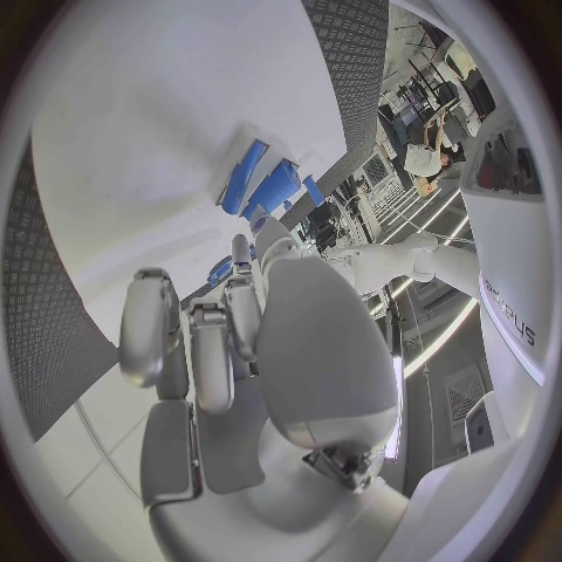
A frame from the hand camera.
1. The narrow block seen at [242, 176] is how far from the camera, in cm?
10.6cm
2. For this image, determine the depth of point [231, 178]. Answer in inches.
4.2in
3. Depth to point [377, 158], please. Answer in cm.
181.5cm
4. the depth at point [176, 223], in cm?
11.8cm
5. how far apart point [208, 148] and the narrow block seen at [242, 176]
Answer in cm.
3.1cm
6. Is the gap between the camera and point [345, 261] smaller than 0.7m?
yes
